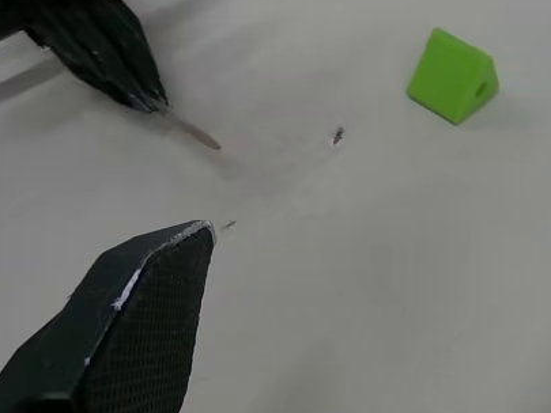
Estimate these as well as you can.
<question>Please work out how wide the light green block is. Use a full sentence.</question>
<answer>For the light green block, the width is 3.5 cm.</answer>
